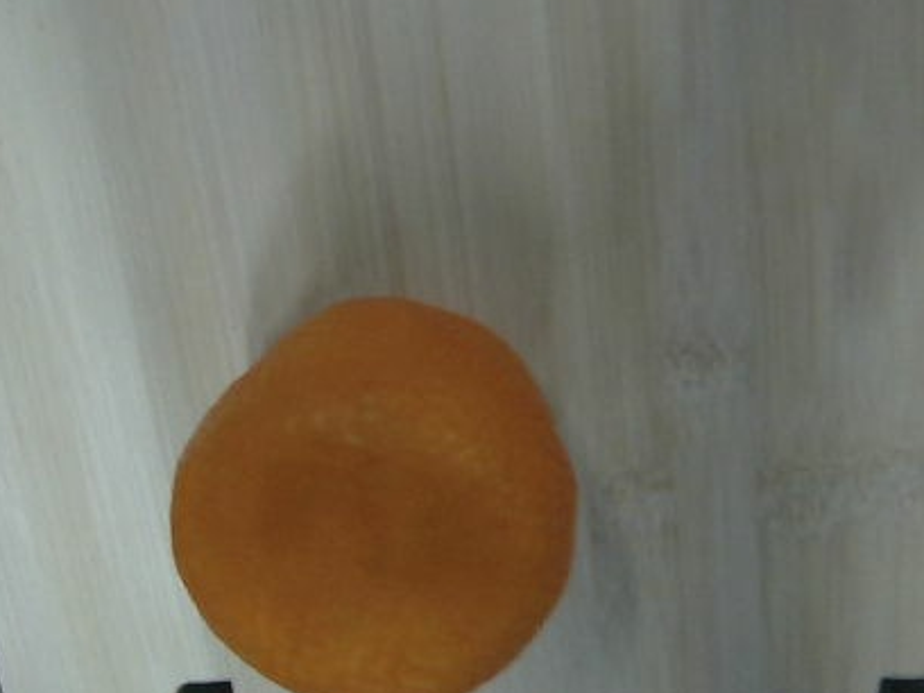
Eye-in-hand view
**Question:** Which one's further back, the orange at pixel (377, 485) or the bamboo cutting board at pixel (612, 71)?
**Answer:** the bamboo cutting board

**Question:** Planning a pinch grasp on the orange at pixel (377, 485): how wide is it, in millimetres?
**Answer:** about 71 millimetres

